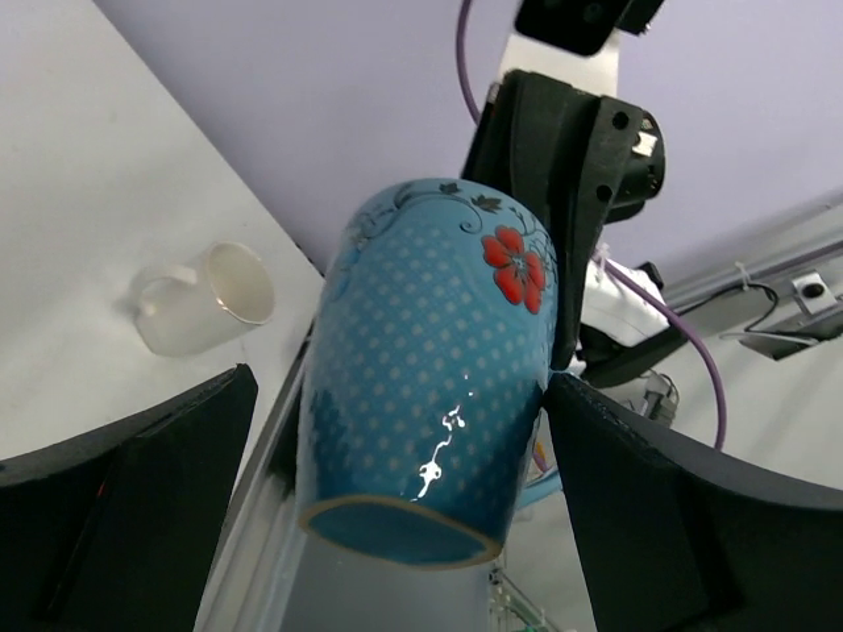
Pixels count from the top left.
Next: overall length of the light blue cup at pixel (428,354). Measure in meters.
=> approximately 0.116 m
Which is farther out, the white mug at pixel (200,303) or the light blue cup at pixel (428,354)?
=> the white mug
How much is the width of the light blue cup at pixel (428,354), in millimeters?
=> approximately 68 mm
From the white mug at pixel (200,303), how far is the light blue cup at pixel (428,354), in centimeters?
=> approximately 35.5 cm
